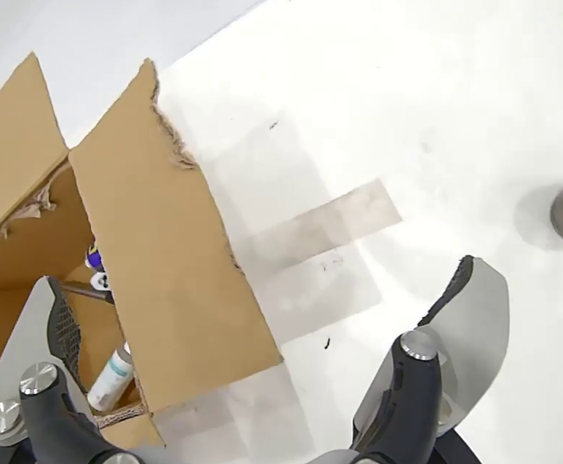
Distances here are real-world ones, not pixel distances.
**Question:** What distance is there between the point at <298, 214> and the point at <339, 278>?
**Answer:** ~8.0 cm

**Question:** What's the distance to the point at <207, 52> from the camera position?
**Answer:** 44.8 cm.

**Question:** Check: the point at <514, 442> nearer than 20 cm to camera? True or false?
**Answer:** False

